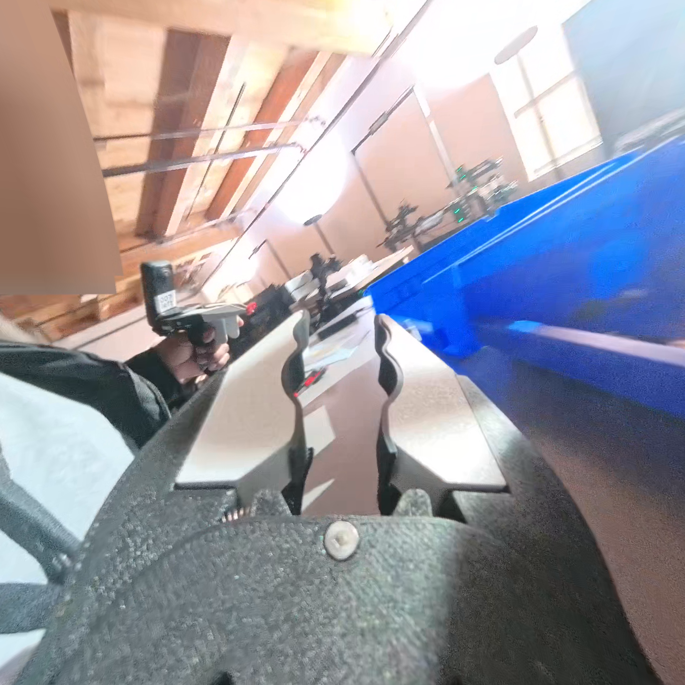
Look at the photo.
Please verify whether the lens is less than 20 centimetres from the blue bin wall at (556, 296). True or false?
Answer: False.
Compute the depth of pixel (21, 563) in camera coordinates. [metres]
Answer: About 0.197 metres.
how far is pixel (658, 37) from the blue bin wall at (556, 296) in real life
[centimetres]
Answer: About 366.2 centimetres.
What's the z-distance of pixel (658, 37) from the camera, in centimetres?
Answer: About 216.5 centimetres.
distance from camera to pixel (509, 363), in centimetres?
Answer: About 27.3 centimetres.
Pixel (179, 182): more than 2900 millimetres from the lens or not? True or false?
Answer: True.
